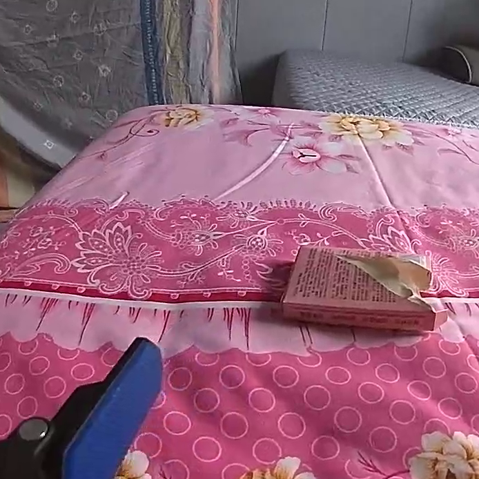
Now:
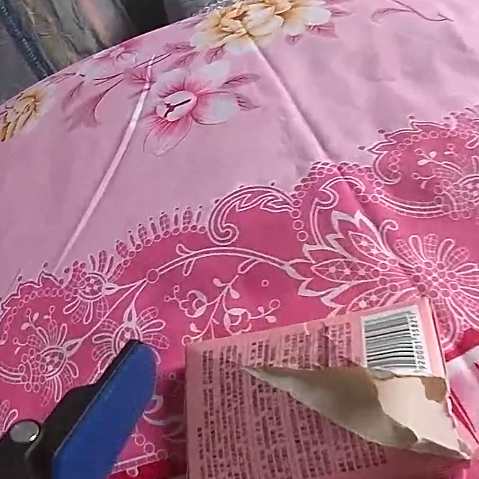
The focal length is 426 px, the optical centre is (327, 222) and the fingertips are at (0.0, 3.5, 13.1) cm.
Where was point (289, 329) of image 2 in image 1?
[359, 251]
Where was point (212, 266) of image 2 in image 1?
[317, 227]
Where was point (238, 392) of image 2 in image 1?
[328, 262]
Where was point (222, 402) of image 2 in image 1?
[318, 264]
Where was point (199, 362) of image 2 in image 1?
[307, 251]
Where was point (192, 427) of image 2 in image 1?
[295, 274]
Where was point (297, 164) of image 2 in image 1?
[374, 204]
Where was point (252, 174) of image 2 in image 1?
[349, 200]
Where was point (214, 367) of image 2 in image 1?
[317, 253]
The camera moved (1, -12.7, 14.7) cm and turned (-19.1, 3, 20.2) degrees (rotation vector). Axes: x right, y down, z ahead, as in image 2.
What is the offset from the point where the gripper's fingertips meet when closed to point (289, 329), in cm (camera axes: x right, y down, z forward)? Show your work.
In image 1: (359, 251)
Lens distortion: small
Without the rotation = (359, 251) rotated by (19.1, -3, -20.2) degrees = (320, 100)
Parallax in y = 100 - 329 = -229 px
Pixels from centre = 100 - 222 = -122 px
Depth = (focal length * move down - pixels from centre * move ahead) / parallax = (426 * (-12.7) - (-122) * 14.7) / (-229) = (-5410.2 - (-1793.4)) / (-229) = -3616.8 / (-229) = 15.8 cm
Right of the camera = (x - centre x) * depth / focal length = (289 - 327) * 15.8 / 426 = -1.4 cm
Down from the camera = (y - centre y) * depth / focal length = (329 - 222) * 15.8 / 426 = 4.0 cm
Offset = (right, down, depth) - fingertips = (-1.4, 4.0, 15.8) - (0.0, 3.5, 13.1) = (-1.4, 0.5, 2.7) cm
Between the fingers? no
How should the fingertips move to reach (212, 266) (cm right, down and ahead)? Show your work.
In image 1: (317, 227)
Lens distortion: small
Without the rotation = (317, 227) rotated by (19.1, -3, -20.2) degrees = (270, 91)
Parallax in y = 91 - 266 = -175 px
Pixels from centre = 91 - 222 = -131 px
Depth = (focal length * move down - pixels from centre * move ahead) / parallax = (426 * (-12.7) - (-131) * 14.7) / (-175) = (-5410.2 - (-1925.7)) / (-175) = -3484.5 / (-175) = 19.9 cm
Right of the camera = (x - centre x) * depth / focal length = (212 - 327) * 19.9 / 426 = -5.4 cm
Down from the camera = (y - centre y) * depth / focal length = (266 - 222) * 19.9 / 426 = 2.1 cm
Offset = (right, down, depth) - fingertips = (-5.4, 2.1, 19.9) - (0.0, 3.5, 13.1) = (-5.4, -1.4, 6.8) cm
Between the fingers? no
